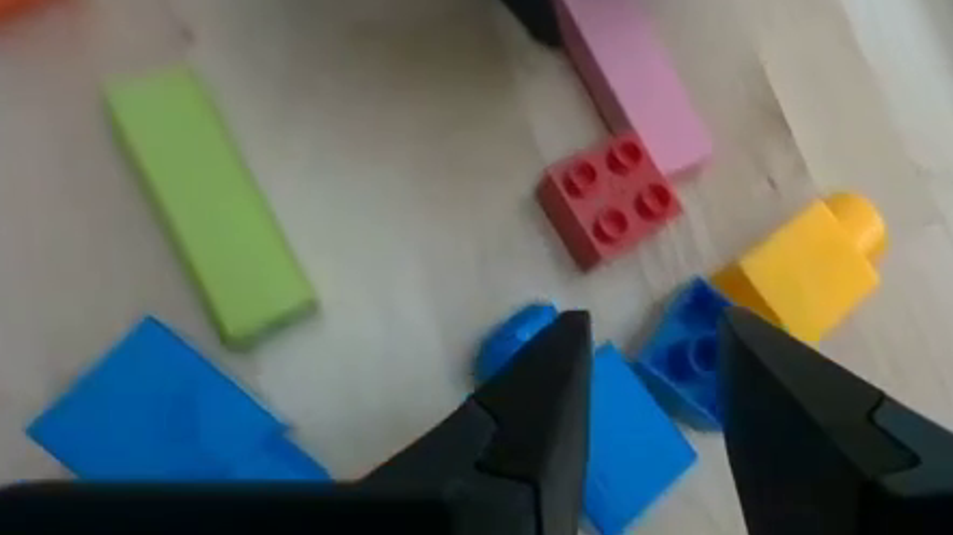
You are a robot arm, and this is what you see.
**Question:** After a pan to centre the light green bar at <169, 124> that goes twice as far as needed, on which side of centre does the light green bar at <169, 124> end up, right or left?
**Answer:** right

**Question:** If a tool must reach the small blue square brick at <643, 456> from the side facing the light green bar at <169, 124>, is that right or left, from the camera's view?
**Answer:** left

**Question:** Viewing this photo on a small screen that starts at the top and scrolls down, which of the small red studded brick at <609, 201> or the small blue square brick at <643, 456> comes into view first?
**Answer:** the small red studded brick

